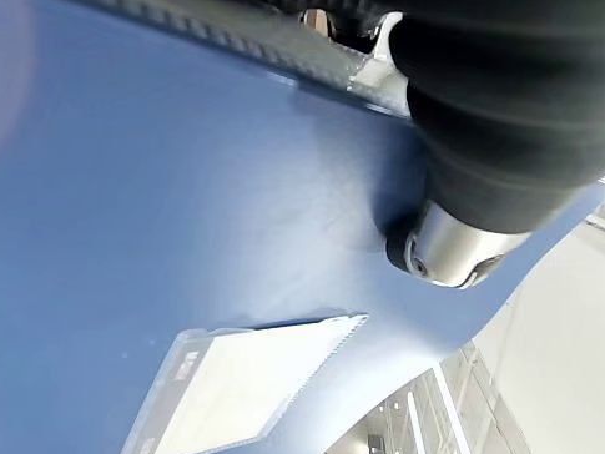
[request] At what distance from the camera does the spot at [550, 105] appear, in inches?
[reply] approximately 1.9 in
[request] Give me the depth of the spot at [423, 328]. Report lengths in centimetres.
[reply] approximately 16.3 cm
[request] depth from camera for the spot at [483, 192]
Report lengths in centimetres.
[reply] approximately 6.9 cm
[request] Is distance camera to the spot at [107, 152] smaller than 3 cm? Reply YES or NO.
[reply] NO
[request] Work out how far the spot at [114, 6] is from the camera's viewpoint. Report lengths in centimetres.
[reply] approximately 6.1 cm
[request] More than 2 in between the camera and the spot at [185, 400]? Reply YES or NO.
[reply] YES
